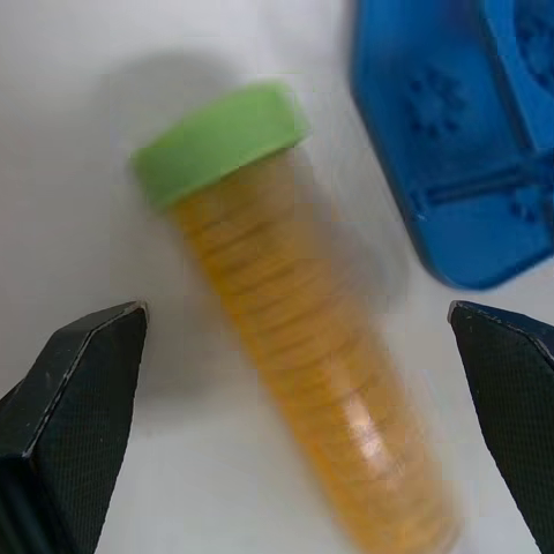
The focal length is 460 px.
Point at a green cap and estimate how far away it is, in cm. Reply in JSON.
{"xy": [255, 121], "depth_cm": 8.8}
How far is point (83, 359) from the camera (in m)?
0.07
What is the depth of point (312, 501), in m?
0.11
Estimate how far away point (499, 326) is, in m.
0.08
